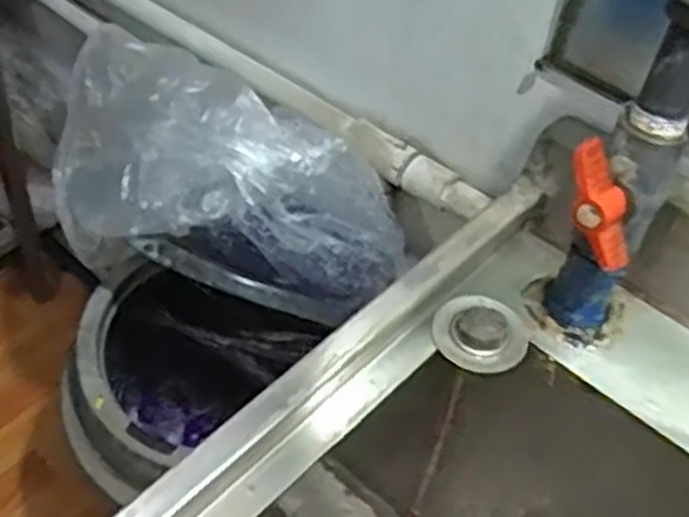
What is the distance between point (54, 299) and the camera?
190.6 centimetres

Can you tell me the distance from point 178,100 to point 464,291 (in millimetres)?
346

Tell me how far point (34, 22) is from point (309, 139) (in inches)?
34.85

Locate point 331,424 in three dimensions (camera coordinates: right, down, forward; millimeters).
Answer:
(-10, 115, 609)

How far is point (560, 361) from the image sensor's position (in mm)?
677

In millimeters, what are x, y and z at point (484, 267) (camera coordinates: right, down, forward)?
(113, 8, 731)

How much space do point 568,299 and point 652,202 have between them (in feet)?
0.35

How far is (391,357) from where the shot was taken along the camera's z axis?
0.66m

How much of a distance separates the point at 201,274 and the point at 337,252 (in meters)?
0.14

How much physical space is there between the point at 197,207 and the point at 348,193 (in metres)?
0.15

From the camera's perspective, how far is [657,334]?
0.70m

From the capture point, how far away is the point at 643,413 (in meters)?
0.65

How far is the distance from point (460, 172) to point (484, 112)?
8.7 cm

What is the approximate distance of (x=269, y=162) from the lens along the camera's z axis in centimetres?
83.3

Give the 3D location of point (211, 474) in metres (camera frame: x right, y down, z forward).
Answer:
(-0.084, 0.136, 0.548)

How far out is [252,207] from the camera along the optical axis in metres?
0.81

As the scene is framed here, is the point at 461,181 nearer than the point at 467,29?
No

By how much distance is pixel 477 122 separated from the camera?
0.88 meters

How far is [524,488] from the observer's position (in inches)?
39.78
